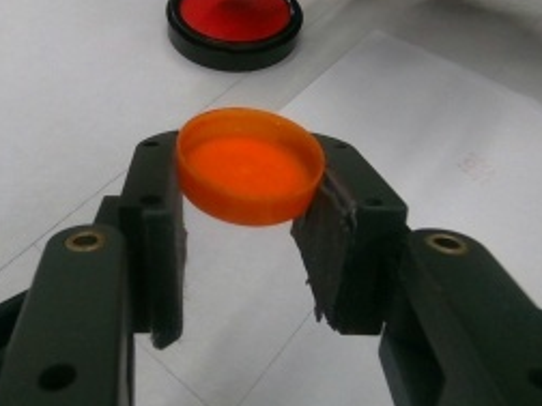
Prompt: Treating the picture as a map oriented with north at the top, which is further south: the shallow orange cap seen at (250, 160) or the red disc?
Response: the shallow orange cap

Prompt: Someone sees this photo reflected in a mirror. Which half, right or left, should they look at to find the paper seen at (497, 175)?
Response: left

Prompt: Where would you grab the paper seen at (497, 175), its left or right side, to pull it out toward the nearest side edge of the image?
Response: right

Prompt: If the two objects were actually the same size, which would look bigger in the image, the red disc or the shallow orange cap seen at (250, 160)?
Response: the shallow orange cap

